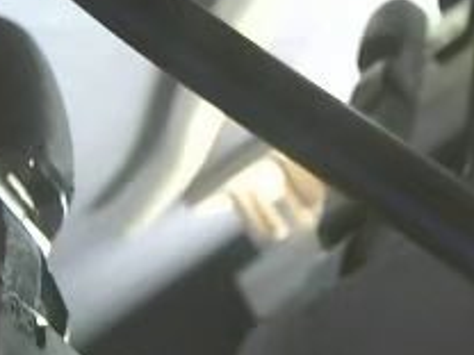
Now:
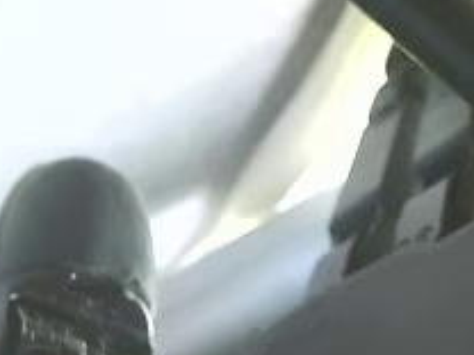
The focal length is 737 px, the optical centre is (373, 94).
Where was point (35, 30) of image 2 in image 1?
out of view
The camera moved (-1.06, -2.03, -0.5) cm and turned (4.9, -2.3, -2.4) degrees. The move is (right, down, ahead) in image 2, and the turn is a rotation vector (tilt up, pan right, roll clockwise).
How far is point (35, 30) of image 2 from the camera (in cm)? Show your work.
Same point in image 1: out of view, so can't triangulate
Estimated depth ~ 16.3 cm
